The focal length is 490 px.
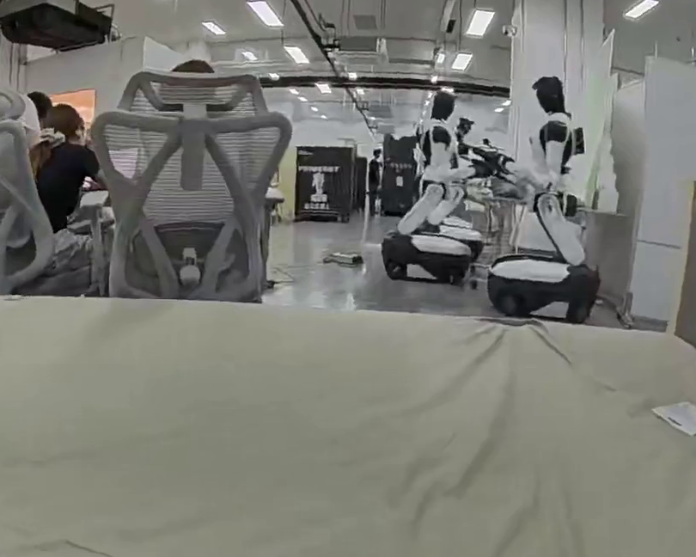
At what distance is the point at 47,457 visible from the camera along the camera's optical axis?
1.453 ft

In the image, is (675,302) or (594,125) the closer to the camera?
(675,302)

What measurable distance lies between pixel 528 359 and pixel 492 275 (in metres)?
2.254

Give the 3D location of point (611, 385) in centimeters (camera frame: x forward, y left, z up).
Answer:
(69.1, -42.0, -15.9)

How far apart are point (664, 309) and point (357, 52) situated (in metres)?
6.430

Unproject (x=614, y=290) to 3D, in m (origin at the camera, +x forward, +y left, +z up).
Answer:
(3.091, -1.855, -0.037)

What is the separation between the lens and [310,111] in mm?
7529

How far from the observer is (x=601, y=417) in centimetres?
58.7

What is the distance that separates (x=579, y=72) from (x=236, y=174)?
5396 mm

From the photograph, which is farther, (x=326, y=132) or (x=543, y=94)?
(x=326, y=132)

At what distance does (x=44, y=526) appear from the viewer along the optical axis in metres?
0.336

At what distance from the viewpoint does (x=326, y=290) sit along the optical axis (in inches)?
137.65

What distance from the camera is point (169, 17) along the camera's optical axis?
22.265 ft

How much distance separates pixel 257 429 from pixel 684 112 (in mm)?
3177

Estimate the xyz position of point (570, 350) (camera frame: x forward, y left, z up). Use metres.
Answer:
(0.865, -0.427, -0.127)

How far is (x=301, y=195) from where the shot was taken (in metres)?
7.216

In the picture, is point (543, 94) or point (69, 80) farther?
point (69, 80)

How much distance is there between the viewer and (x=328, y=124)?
7545 millimetres

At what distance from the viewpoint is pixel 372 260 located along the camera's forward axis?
15.398 ft

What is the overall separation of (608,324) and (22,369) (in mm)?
3119

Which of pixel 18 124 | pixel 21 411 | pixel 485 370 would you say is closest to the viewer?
pixel 21 411

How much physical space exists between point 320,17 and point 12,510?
841.5cm

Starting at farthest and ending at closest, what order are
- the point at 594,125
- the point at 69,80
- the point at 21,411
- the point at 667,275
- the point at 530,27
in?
the point at 69,80 > the point at 530,27 > the point at 594,125 > the point at 667,275 > the point at 21,411
